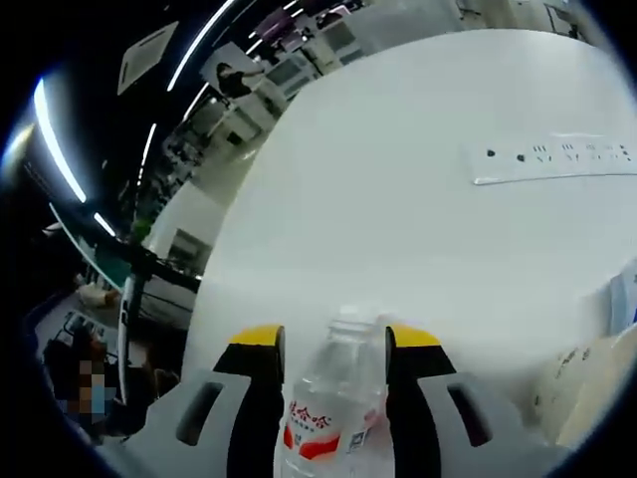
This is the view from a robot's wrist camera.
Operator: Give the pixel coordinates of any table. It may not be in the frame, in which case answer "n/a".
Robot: x=398, y=199
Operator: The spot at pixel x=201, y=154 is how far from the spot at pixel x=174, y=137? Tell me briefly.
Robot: 86.1cm
